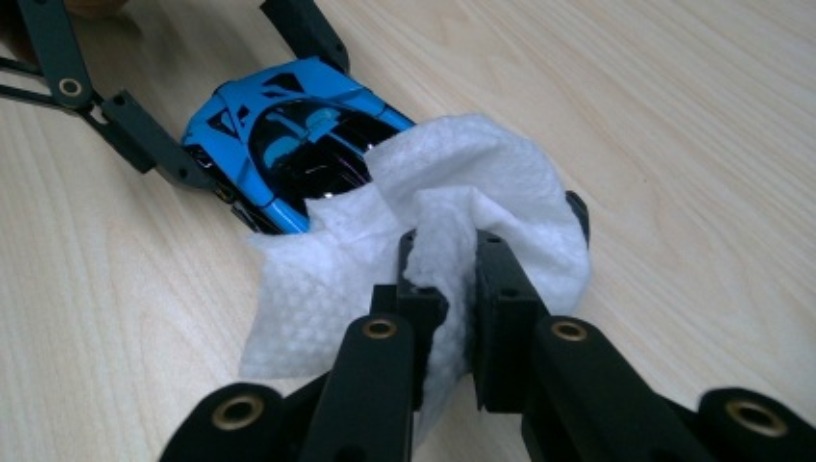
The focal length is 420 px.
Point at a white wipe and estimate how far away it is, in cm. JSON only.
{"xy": [466, 178], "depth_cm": 8.9}
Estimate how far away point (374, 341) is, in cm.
6.6
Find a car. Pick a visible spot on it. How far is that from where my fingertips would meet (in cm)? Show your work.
Where the fingertips would meet: at (440, 255), depth ≈ 11.2 cm
Car: at (287, 126), depth ≈ 14.8 cm
Forward = object depth − fingertip depth = 14.8 − 11.2 = 3.6 cm
Right of the fingertips ≈ -5.1 cm
Down from the fingertips ≈ -4.3 cm
Total distance = √(forward² + right² + down²) = √(3.6² + (-5.1)² + (-4.3)²) = 7.6 cm
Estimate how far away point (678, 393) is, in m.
0.132
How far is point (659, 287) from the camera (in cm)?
15.0
